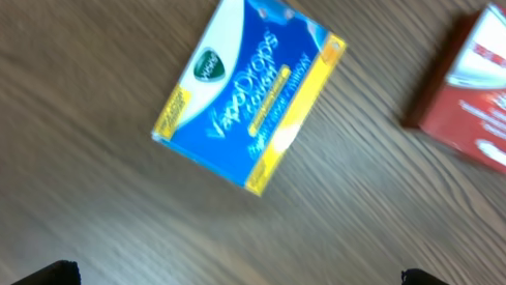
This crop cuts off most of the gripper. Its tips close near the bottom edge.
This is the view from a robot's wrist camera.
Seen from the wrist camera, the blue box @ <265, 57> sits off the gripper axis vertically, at 3.9 cm up.
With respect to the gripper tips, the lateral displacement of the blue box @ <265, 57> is 1.7 cm to the right.
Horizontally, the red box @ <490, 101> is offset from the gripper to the right.
